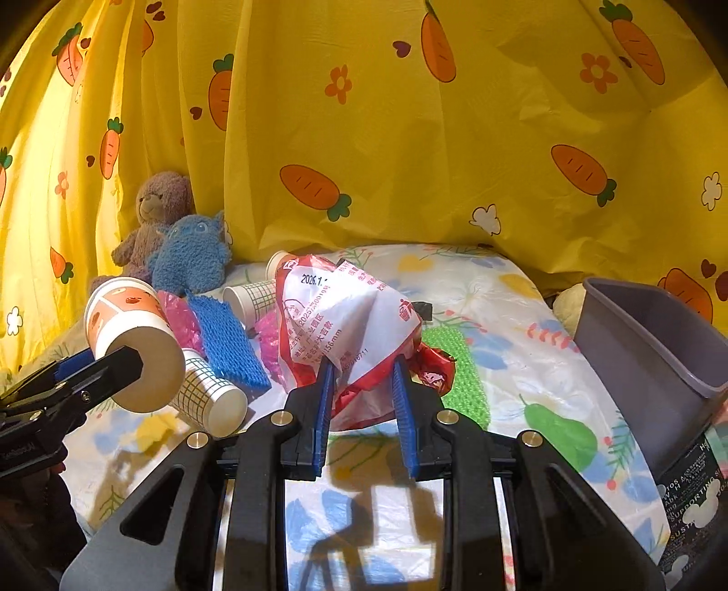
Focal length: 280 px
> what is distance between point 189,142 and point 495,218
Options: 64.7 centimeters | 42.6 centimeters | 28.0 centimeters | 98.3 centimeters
64.7 centimeters
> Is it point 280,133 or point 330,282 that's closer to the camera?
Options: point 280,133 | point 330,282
point 330,282
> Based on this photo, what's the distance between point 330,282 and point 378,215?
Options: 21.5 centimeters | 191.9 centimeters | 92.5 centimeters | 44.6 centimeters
44.6 centimeters
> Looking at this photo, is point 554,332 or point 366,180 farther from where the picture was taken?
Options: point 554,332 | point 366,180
point 366,180
